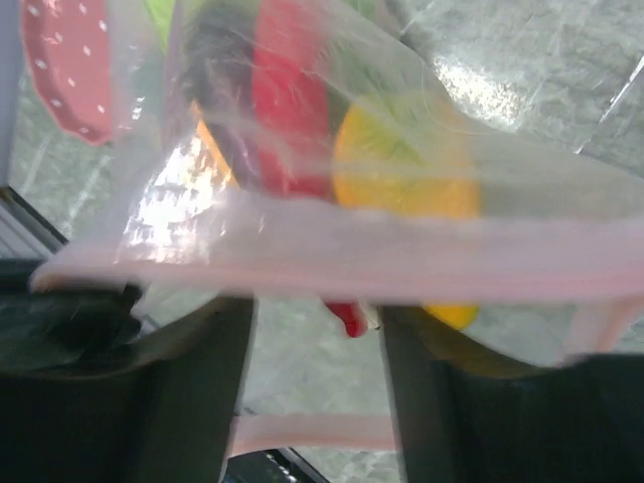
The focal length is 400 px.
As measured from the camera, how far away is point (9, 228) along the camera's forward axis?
495mm

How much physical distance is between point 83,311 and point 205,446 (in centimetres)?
4.6

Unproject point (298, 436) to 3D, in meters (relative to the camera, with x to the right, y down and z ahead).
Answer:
(-0.027, 0.171, 0.341)

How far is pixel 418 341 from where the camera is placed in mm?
88

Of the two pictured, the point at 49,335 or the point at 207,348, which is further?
the point at 207,348

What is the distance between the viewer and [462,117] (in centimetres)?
23.7

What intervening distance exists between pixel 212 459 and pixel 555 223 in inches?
8.57

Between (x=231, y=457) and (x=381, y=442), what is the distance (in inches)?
6.46

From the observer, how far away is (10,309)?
0.221ft

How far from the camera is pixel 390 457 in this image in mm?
303

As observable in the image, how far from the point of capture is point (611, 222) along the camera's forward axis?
21.5 cm

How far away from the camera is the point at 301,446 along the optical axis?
0.342 metres

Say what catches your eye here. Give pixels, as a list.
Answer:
- zipper [403, 257]

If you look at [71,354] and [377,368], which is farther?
[377,368]

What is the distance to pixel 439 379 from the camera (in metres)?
0.071

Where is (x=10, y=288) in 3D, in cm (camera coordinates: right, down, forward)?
(-5.8, 0.9, 7.1)

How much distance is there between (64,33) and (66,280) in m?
0.406

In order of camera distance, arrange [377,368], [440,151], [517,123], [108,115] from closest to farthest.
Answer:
[517,123] < [440,151] < [377,368] < [108,115]
